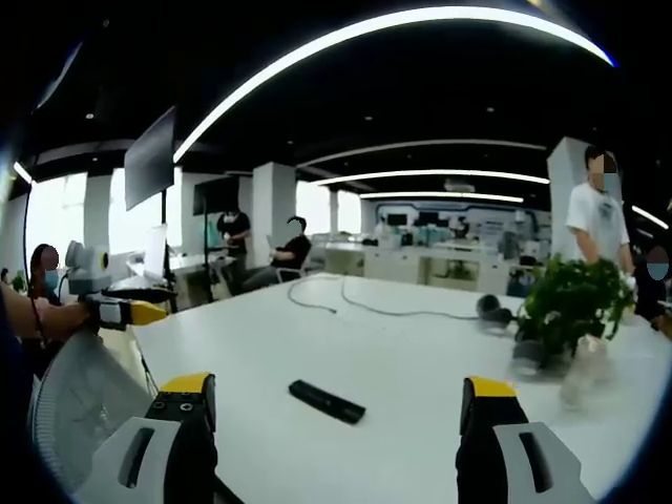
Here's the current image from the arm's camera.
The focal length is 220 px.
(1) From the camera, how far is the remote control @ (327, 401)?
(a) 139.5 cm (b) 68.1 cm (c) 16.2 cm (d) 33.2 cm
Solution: d
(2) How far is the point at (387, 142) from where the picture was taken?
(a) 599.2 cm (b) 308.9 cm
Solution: b
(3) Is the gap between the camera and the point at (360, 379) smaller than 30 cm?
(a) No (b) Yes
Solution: a
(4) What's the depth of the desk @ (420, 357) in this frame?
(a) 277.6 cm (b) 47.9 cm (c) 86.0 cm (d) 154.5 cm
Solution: b
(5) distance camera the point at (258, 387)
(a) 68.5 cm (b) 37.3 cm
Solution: b
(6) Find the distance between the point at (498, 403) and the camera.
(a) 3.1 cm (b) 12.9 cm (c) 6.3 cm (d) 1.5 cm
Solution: c
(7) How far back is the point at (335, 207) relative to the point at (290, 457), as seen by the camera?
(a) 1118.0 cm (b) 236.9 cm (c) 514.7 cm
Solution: c
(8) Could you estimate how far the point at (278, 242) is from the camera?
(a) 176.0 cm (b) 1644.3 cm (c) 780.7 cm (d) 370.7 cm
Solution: d
